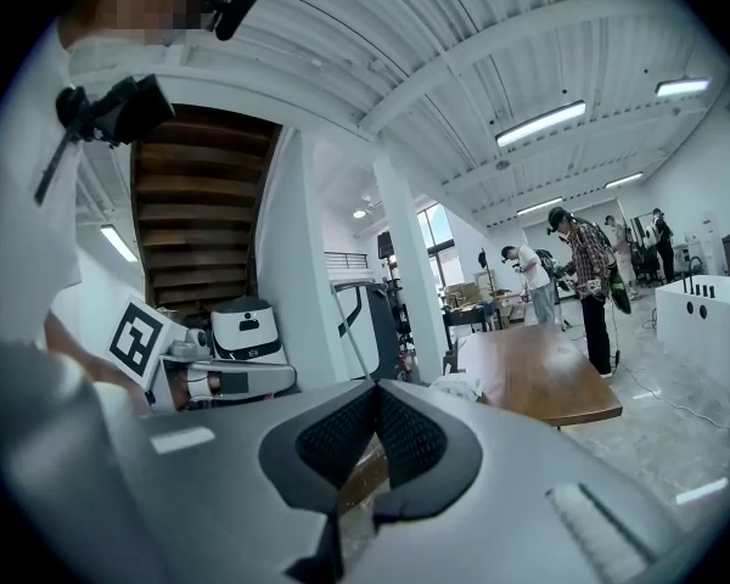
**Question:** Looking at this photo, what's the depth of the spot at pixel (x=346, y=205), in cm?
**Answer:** 671.4

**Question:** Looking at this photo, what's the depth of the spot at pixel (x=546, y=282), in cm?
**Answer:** 180.4

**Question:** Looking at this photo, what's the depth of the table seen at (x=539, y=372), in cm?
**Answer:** 45.4

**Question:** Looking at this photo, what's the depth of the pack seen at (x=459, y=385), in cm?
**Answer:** 49.6

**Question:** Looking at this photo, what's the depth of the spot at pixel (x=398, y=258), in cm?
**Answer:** 165.7

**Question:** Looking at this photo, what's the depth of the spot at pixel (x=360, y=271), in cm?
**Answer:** 771.9

